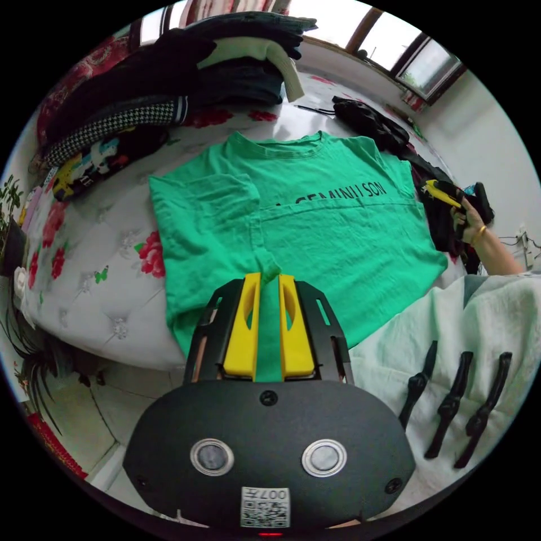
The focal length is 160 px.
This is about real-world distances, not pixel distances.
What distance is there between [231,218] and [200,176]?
117 mm

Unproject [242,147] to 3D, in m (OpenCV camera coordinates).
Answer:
(-0.062, -0.266, 0.265)

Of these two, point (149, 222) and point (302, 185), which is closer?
point (149, 222)

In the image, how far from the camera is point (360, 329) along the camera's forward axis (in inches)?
9.37

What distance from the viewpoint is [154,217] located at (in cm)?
22.5

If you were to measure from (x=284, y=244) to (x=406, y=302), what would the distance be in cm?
28.8

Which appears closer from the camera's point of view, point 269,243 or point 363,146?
point 269,243

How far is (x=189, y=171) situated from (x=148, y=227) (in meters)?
0.136

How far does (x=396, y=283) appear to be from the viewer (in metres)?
0.269

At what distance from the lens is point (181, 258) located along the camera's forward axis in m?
0.210

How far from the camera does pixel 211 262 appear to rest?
0.212m

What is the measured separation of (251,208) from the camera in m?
0.246

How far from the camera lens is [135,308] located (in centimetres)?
18.9

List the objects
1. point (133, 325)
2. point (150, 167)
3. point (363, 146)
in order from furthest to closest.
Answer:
point (363, 146), point (150, 167), point (133, 325)

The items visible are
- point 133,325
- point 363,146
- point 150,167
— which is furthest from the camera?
point 363,146

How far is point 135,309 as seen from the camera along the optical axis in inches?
7.43

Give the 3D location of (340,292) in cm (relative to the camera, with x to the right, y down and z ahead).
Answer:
(11.1, 2.7, 24.5)

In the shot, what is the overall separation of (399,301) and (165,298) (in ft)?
1.404

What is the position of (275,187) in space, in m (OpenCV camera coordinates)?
(0.006, -0.164, 0.268)

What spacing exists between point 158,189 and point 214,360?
0.980ft

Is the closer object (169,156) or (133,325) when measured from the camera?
(133,325)

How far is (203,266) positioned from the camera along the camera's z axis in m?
0.209

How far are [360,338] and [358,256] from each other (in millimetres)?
147
